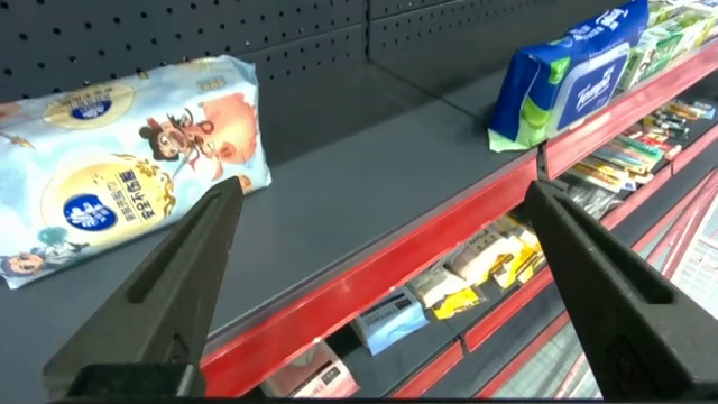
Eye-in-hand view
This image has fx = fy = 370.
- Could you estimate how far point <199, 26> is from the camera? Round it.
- About 42 centimeters.
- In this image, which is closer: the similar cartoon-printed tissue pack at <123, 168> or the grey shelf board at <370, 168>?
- The similar cartoon-printed tissue pack.
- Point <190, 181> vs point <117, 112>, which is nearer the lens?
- Point <117, 112>.
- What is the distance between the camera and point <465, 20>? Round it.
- About 65 centimeters.
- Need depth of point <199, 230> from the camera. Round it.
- About 10 centimeters.
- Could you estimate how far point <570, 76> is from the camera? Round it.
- About 33 centimeters.
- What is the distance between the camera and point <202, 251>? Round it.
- About 10 centimeters.
